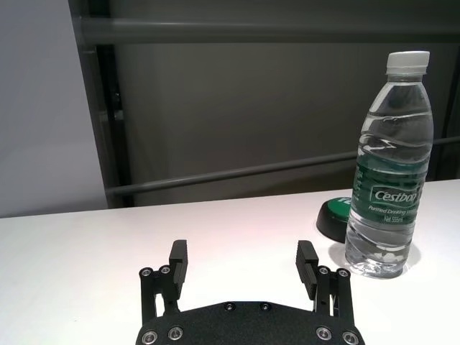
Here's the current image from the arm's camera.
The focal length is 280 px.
What is the longest dimension of the bottle?
Answer:
22.2cm
How far back from the lens is the bottle?
Answer:
25.1cm
